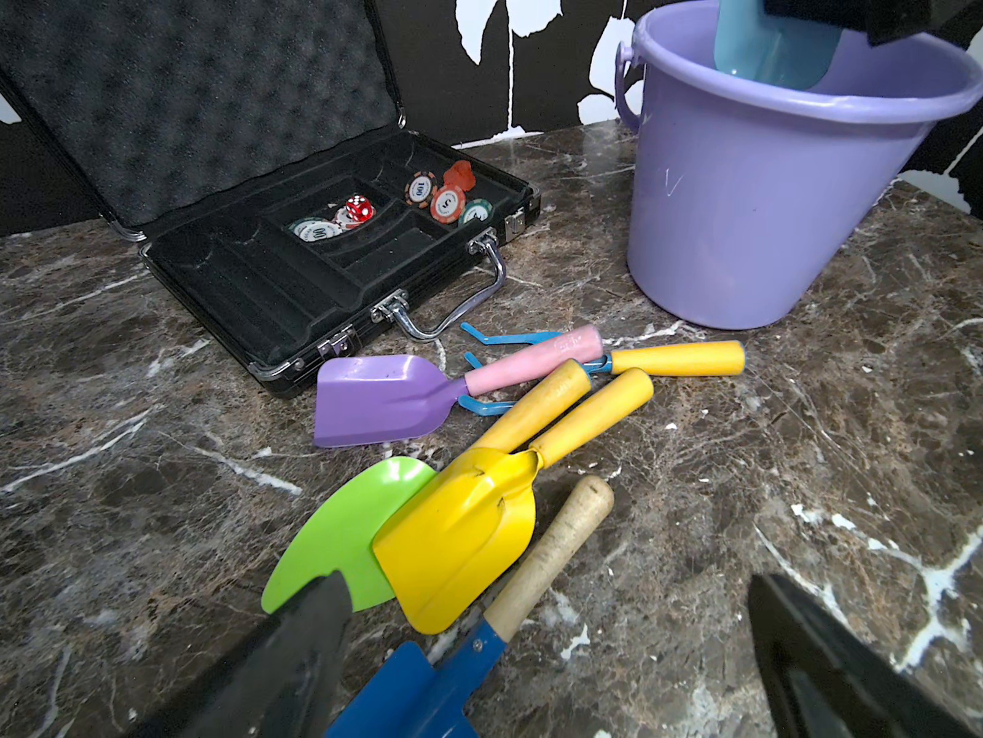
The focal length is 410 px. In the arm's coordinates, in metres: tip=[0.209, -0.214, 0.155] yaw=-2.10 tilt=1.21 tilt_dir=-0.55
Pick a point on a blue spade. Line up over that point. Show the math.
Blue spade: at (413, 690)
Spot straight below the gripper: (530, 682)
Error right in the picture ≈ -0.056 m
Error up in the picture ≈ -0.004 m
Picture right, in the arm's axes = (cos(yaw), sin(yaw)) = (cos(-2.10), sin(-2.10)) = (-0.505, -0.863)
Picture up, in the arm's axes = (-sin(yaw), cos(yaw)) = (0.863, -0.505)
Move = error right · picture right + error up · picture up = -0.056 · (-0.505, -0.863) + (-0.004) · (0.863, -0.505) = (0.025, 0.050) m
Target = tip + move = (0.209, -0.214) + (0.025, 0.050) = (0.234, -0.164) m
Length of the move = √(0.025² + 0.050²) = 0.056 m
Already lined up (within 0.02 m)? 0.056 ≥ 0.02, so no
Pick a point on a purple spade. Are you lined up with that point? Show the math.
Purple spade: at (375, 400)
Spot straight below the gripper: (530, 682)
Error right in the picture ≈ -0.112 m
Error up in the picture ≈ 0.146 m
Picture right, in the arm's axes = (cos(yaw), sin(yaw)) = (cos(-2.10), sin(-2.10)) = (-0.505, -0.863)
Picture up, in the arm's axes = (-sin(yaw), cos(yaw)) = (0.863, -0.505)
Move = error right · picture right + error up · picture up = -0.112 · (-0.505, -0.863) + 0.146 · (0.863, -0.505) = (0.183, 0.023) m
Target = tip + move = (0.209, -0.214) + (0.183, 0.023) = (0.392, -0.191) m
Length of the move = √(0.183² + 0.023²) = 0.184 m
Lined up (within 0.02 m)? 0.184 ≥ 0.02, so no
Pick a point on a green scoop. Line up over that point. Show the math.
Green scoop: at (343, 531)
Spot straight below the gripper: (530, 682)
Error right in the picture ≈ -0.107 m
Error up in the picture ≈ 0.062 m
Picture right, in the arm's axes = (cos(yaw), sin(yaw)) = (cos(-2.10), sin(-2.10)) = (-0.505, -0.863)
Picture up, in the arm's axes = (-sin(yaw), cos(yaw)) = (0.863, -0.505)
Move = error right · picture right + error up · picture up = -0.107 · (-0.505, -0.863) + 0.062 · (0.863, -0.505) = (0.108, 0.061) m
Target = tip + move = (0.209, -0.214) + (0.108, 0.061) = (0.317, -0.153) m
Length of the move = √(0.108² + 0.061²) = 0.124 m
Already lined up (within 0.02 m)? 0.124 ≥ 0.02, so no
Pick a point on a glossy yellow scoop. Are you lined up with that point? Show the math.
Glossy yellow scoop: at (457, 542)
Spot straight below the gripper: (530, 682)
Error right in the picture ≈ -0.041 m
Error up in the picture ≈ 0.055 m
Picture right, in the arm's axes = (cos(yaw), sin(yaw)) = (cos(-2.10), sin(-2.10)) = (-0.505, -0.863)
Picture up, in the arm's axes = (-sin(yaw), cos(yaw)) = (0.863, -0.505)
Move = error right · picture right + error up · picture up = -0.041 · (-0.505, -0.863) + 0.055 · (0.863, -0.505) = (0.068, 0.008) m
Target = tip + move = (0.209, -0.214) + (0.068, 0.008) = (0.277, -0.206) m
Length of the move = √(0.068² + 0.008²) = 0.068 m
Lined up (within 0.02 m)? 0.068 ≥ 0.02, so no
